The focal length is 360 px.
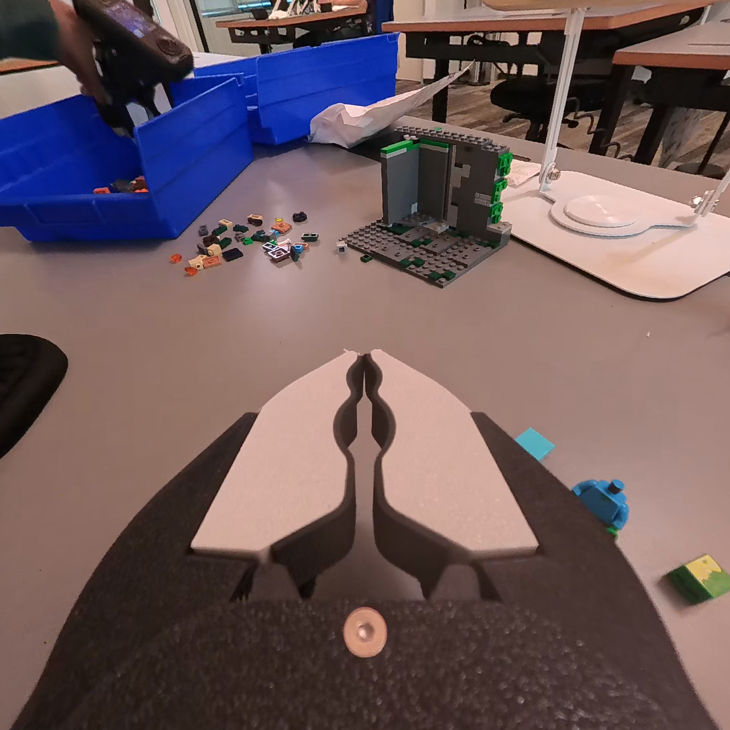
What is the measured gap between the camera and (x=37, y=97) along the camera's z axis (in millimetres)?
2185

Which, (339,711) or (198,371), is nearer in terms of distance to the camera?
(339,711)

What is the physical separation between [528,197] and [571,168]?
11.9 centimetres

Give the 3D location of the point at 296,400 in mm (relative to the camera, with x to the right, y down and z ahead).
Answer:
(-19, 10, 100)

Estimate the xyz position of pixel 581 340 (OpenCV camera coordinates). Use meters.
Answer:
(0.142, -0.016, 0.239)

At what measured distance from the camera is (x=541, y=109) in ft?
6.08

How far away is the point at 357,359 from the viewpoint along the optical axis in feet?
0.39

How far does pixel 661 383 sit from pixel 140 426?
30.7 centimetres

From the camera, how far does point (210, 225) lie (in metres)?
0.42

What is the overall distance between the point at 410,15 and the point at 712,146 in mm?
3985

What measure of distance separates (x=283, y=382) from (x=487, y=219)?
0.23 metres

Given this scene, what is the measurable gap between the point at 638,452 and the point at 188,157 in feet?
1.58

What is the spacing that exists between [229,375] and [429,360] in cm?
13.3

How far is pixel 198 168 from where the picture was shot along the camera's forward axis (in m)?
0.42

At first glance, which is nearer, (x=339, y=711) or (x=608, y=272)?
(x=339, y=711)

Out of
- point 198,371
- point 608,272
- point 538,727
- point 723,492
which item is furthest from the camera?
point 608,272

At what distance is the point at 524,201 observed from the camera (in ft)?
1.26

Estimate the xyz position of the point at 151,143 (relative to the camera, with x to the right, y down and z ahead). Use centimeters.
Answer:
(-19.8, -20.4, 34.2)

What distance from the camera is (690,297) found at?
262mm

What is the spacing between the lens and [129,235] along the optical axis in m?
0.39

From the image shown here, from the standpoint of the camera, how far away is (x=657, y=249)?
0.990 feet

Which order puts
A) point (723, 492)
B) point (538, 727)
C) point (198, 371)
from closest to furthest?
point (538, 727) → point (723, 492) → point (198, 371)
